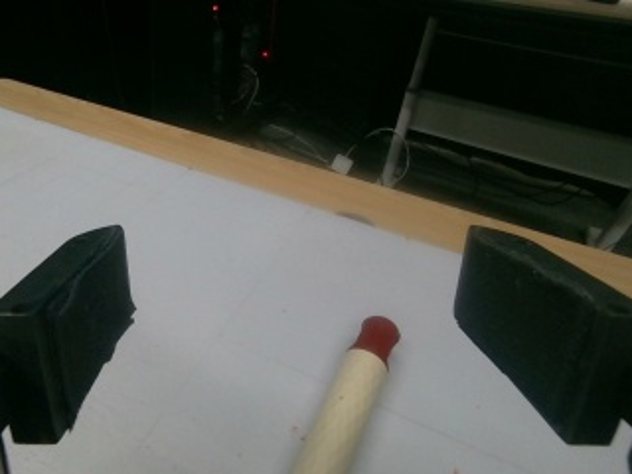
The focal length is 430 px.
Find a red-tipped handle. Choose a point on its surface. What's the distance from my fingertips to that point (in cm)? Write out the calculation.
Where the fingertips would meet: pixel (291, 269), depth ≈ 11.2 cm
Red-tipped handle: pixel (380, 336), depth ≈ 22.7 cm
Forward = object depth − fingertip depth = 22.7 − 11.2 = 11.5 cm
Right of the fingertips ≈ 5.6 cm
Down from the fingertips ≈ 4.4 cm
Distance = √(forward² + right² + down²) = √(11.5² + 5.6² + 4.4²) = 13.5 cm
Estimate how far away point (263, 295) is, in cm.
27.8
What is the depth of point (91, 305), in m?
0.08
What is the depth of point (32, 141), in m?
0.42
